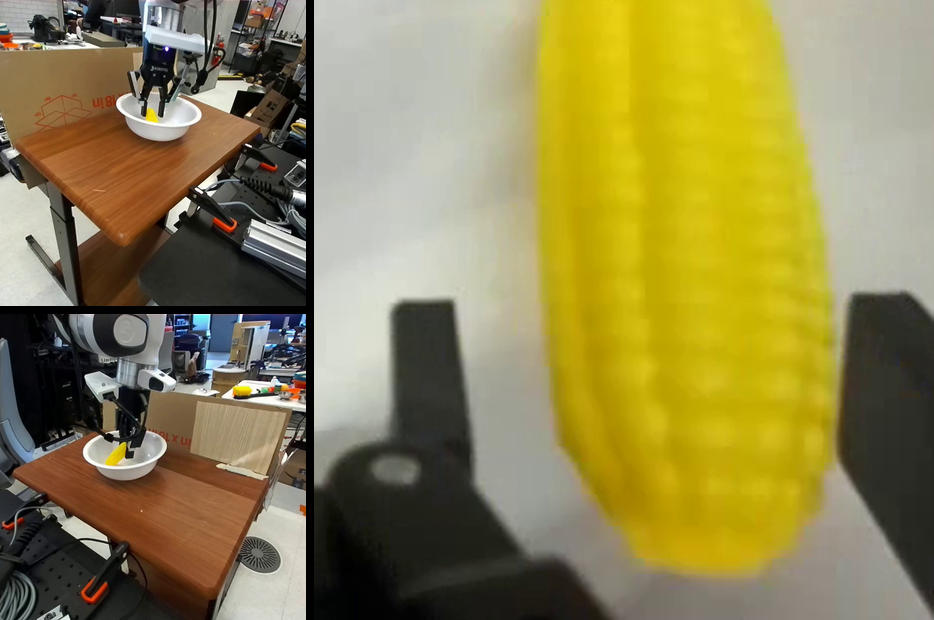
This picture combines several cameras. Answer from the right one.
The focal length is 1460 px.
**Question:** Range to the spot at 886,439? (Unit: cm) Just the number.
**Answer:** 14.7

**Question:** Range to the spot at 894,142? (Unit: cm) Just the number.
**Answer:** 19.9

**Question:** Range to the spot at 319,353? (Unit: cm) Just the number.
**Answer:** 20.4

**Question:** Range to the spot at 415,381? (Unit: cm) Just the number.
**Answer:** 13.9

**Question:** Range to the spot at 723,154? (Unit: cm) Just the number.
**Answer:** 16.5

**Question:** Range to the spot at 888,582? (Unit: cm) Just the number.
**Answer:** 11.9

